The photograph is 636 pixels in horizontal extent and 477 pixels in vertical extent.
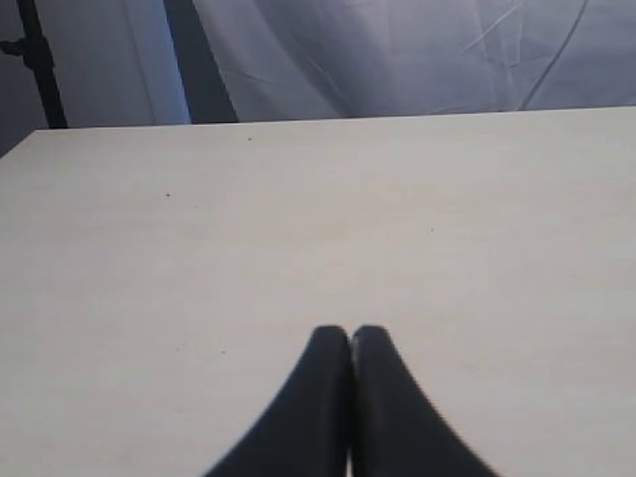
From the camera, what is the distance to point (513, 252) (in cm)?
45.6

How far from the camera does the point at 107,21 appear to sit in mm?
830

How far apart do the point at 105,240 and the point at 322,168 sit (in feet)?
0.629

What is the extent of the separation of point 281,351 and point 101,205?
0.260 metres

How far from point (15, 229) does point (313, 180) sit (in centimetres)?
24.6

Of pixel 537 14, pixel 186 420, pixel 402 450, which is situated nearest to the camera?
pixel 402 450

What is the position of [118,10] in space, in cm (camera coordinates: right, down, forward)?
(-24.5, -28.1, 82.0)

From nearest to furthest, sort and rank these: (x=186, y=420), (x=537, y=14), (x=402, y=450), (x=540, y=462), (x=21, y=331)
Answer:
(x=402, y=450) < (x=540, y=462) < (x=186, y=420) < (x=21, y=331) < (x=537, y=14)

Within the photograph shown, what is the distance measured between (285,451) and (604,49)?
725 millimetres

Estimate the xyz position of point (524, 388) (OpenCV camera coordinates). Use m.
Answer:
(0.109, 0.079, 0.355)

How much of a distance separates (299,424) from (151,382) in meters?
0.323

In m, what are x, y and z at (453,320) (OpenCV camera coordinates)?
(0.082, 0.049, 0.404)

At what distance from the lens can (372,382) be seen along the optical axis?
95 millimetres

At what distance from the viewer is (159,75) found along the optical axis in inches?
33.84

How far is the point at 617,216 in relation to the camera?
482 millimetres

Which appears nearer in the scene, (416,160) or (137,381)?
(137,381)

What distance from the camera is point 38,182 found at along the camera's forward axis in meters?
0.629

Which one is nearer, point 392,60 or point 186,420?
point 186,420

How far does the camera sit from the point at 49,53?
68.8cm

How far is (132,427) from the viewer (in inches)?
14.24

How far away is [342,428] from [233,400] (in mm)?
289

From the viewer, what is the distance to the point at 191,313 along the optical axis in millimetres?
437

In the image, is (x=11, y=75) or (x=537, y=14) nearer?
(x=537, y=14)
